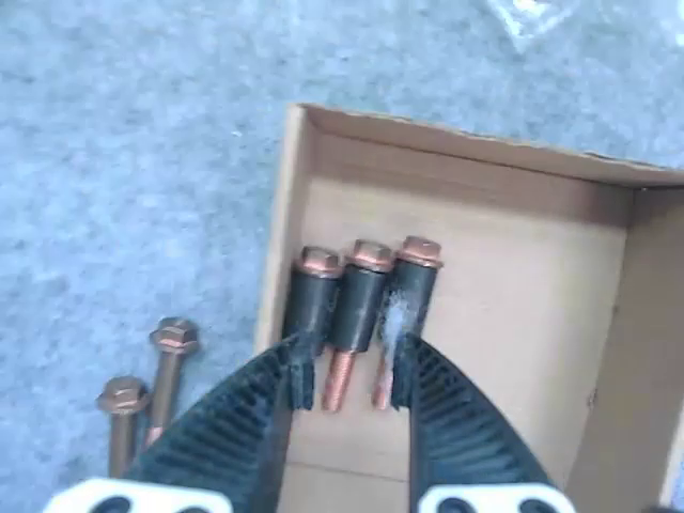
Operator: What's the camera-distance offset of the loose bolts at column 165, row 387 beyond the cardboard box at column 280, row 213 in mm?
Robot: Roughly 50mm.
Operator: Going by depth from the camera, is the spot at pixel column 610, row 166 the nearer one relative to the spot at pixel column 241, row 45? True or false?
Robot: True.
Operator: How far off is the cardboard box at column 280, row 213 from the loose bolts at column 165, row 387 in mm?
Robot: Roughly 102mm.
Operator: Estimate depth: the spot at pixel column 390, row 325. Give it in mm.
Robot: Roughly 197mm.
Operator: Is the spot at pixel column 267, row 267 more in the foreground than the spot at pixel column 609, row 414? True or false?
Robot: True.
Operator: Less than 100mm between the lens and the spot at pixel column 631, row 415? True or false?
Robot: False.
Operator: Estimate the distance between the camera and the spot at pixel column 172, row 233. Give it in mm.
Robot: Roughly 204mm.
